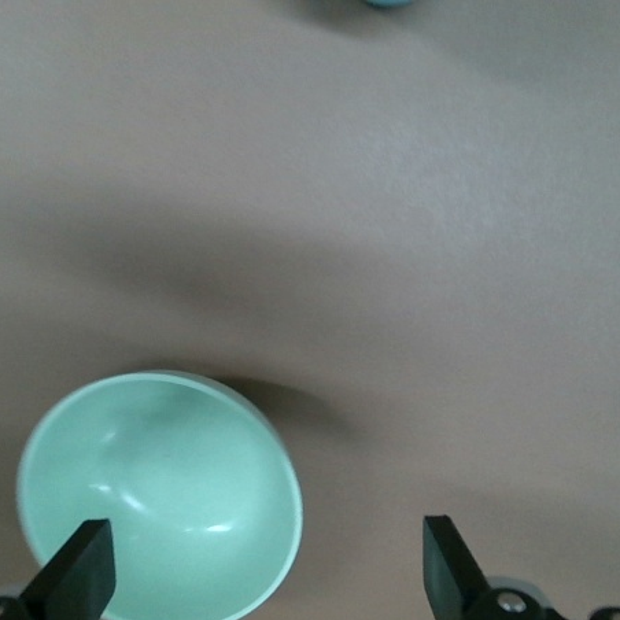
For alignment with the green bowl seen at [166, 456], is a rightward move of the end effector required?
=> No
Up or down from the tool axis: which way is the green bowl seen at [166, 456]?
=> down
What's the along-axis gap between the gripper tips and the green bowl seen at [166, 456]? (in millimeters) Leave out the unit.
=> 128
